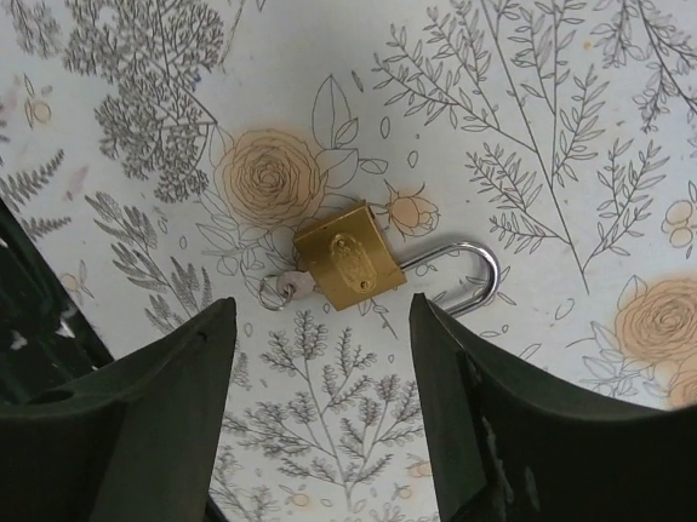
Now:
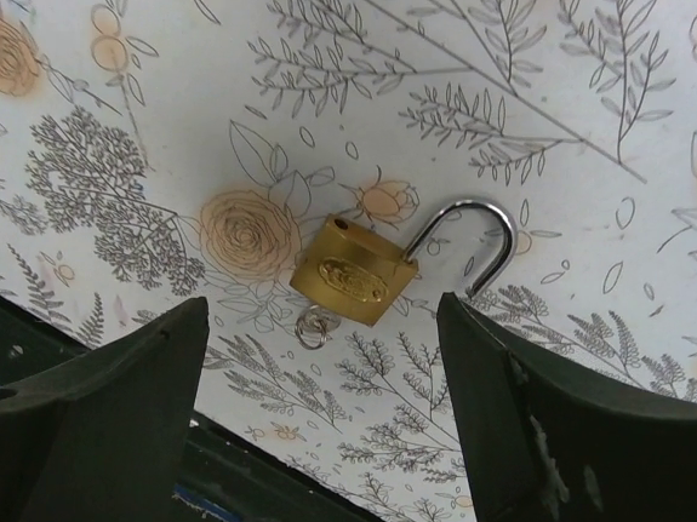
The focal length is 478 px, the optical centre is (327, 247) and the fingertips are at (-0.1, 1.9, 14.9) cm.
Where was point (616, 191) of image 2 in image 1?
[568, 291]
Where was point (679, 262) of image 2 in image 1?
[574, 360]
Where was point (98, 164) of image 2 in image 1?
[169, 31]
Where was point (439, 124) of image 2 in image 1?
[489, 177]
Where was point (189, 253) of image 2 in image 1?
[201, 165]
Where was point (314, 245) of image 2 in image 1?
[337, 218]
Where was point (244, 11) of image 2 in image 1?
out of view
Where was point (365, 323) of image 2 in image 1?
[334, 306]
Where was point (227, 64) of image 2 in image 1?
[361, 28]
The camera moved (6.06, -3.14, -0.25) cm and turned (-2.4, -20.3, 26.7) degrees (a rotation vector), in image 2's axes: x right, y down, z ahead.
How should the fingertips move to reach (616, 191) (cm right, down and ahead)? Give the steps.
Same point in image 1: (568, 291)
Lens distortion: small
Without the rotation = (568, 291) rotated by (2.4, 20.3, -26.7) degrees = (821, 87)
Parallax in x = 821 − 616 = 205 px
Pixels from centre = 821 − 327 = 494 px
Depth = (focal length × move right − pixels from centre × move ahead) / parallax = (478 × 6.06 − 494 × (-0.25)) / 205 = (2896.68 − (-123.5)) / 205 = 3020.18 / 205 = 14.7 cm
Right of the camera = (x − centre x) × depth / focal length = (616 − 327) × 14.7 / 478 = 8.9 cm
Down from the camera = (y − centre y) × depth / focal length = (191 − 247) × 14.7 / 478 = -1.7 cm
From the fingertips = (right, down, depth) − fingertips = (8.9, -1.7, 14.7) − (-0.1, 1.9, 14.9) = (9.0, -3.6, -0.2) cm
If I closed now, would that point be between the fingertips? no
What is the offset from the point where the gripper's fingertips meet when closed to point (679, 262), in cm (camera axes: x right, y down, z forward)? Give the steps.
Same point in image 1: (574, 360)
Lens distortion: small
Without the rotation = (574, 360) rotated by (2.4, 20.3, -26.7) degrees = (875, 163)
Parallax in x = 875 − 679 = 196 px
Pixels from centre = 875 − 327 = 548 px
Depth = (focal length × move right − pixels from centre × move ahead) / parallax = (478 × 6.06 − 548 × (-0.25)) / 196 = (2896.68 − (-137)) / 196 = 3033.68 / 196 = 15.5 cm
Right of the camera ≈ 11.6 cm
Down from the camera ≈ 0.5 cm
From the fingertips = (right, down, depth) − fingertips = (11.6, 0.5, 15.5) − (-0.1, 1.9, 14.9) = (11.7, -1.4, 0.6) cm
If I closed now, would that point be between the fingertips? no
